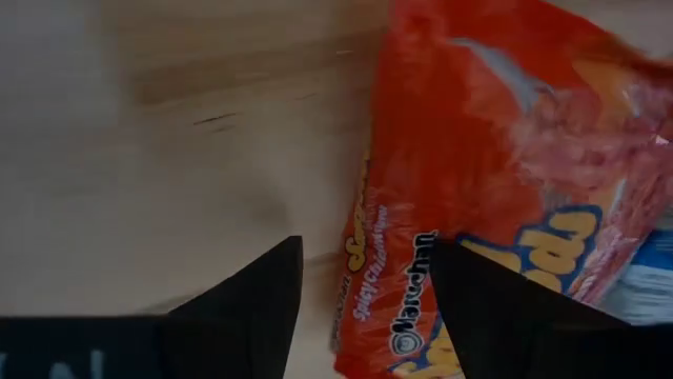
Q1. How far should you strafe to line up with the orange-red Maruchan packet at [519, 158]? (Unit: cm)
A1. I'd say 4.5cm to the right.

